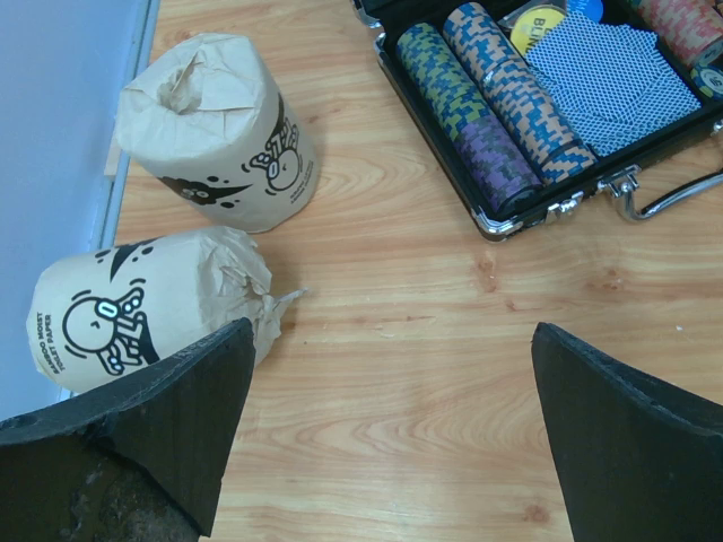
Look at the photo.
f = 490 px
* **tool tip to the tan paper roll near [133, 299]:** 214 millimeters
